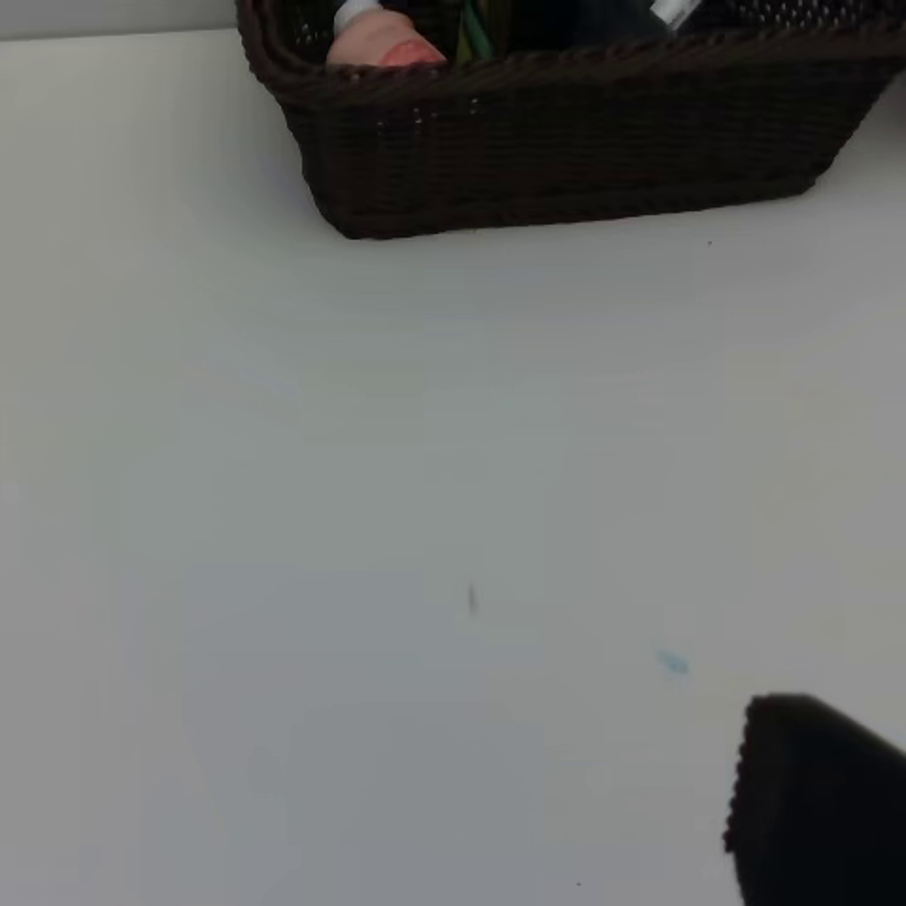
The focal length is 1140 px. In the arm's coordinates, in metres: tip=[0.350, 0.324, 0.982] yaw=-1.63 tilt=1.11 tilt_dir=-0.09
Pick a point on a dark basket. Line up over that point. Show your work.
Dark basket: at (586, 142)
Where the gripper would land: below the image
Error right in the image ≈ 0.120 m
Error up in the image ≈ 0.343 m
Image right, in the arm's axes = (cos(yaw), sin(yaw)) = (cos(-1.63), sin(-1.63)) = (-0.059, -0.998)
Image up, in the arm's axes = (-sin(yaw), cos(yaw)) = (0.998, -0.059)
Move = error right × image right + error up × image up = 0.120 × (-0.059, -0.998) + 0.343 × (0.998, -0.059) = (0.335, -0.140) m
New position = tip + move = (0.350, 0.324) + (0.335, -0.140) = (0.685, 0.184) m
Distance to move = √(0.335² + (-0.140)²) = 0.363 m
Already lined up (within 0.02 m)? 0.363 ≥ 0.02, so no
